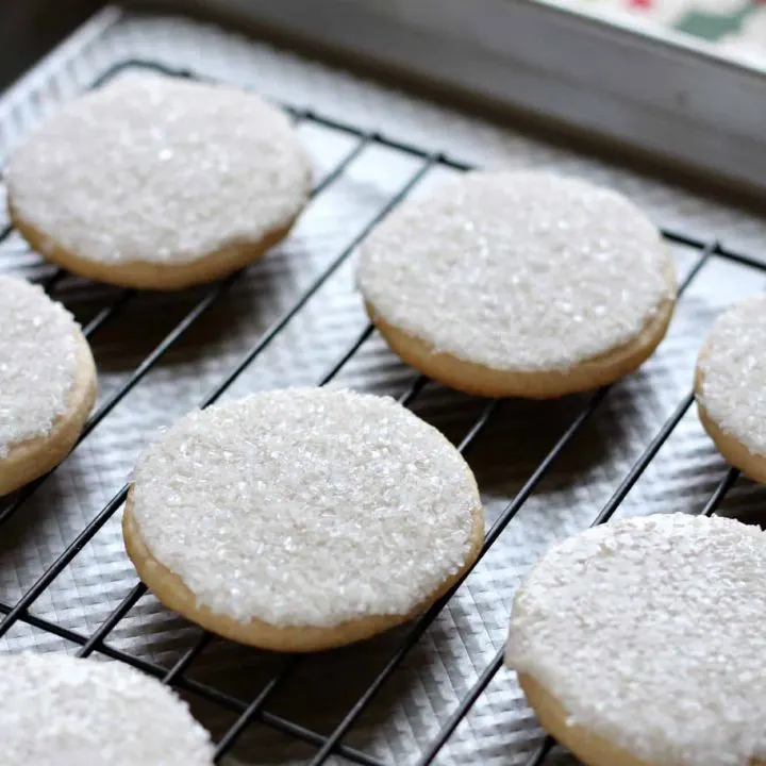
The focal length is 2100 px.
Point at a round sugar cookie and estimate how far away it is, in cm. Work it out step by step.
Location: (301, 516)
Edges: (122, 526), (480, 510)
Size in the image = √((480 - 122)² + (526 - 510)²) = 358 px
Actual size ≈ 7.0 cm
Distance = focal length × actual size / size in the image = 2100 × 7.0 / 358 = 41.1 cm
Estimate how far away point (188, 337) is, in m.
0.48
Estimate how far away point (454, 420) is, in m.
0.46
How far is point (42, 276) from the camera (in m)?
0.50
